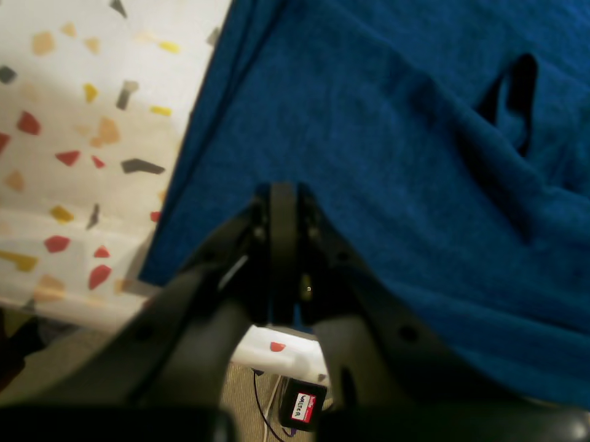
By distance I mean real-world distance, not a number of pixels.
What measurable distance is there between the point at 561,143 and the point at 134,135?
0.22 m

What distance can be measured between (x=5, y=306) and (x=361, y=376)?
15.3 cm

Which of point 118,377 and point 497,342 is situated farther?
point 497,342

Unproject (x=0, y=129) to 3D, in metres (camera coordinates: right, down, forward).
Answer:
(-0.130, -0.040, 0.140)

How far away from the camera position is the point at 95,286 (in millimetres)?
147

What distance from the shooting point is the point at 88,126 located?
0.15 meters

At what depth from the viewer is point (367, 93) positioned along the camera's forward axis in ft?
0.58

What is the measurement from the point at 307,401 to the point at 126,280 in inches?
35.72

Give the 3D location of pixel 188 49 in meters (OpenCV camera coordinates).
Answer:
(-0.052, -0.084, 0.161)

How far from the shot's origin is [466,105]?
176 mm

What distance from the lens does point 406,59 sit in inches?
6.87

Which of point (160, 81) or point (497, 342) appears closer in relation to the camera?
point (160, 81)

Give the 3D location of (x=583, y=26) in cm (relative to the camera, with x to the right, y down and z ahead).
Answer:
(16.8, -11.4, 20.1)

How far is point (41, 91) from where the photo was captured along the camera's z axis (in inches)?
5.68

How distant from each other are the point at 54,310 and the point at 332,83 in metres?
0.17

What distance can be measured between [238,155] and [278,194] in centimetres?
6.4

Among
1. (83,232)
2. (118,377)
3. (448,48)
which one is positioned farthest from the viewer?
(448,48)

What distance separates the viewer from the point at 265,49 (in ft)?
0.54

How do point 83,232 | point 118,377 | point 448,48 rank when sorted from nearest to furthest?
1. point 118,377
2. point 83,232
3. point 448,48

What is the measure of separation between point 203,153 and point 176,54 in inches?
1.95

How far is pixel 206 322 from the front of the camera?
2.91 inches

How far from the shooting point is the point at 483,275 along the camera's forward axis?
195 mm
